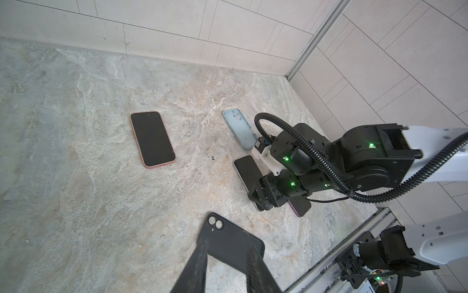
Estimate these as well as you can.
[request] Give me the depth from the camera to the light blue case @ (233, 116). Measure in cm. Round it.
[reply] roughly 56 centimetres
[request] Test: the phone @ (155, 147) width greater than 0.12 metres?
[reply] no
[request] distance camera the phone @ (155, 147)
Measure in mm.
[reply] roughly 391 millimetres
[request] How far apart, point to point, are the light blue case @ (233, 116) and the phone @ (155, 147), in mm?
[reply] roughly 277 millimetres
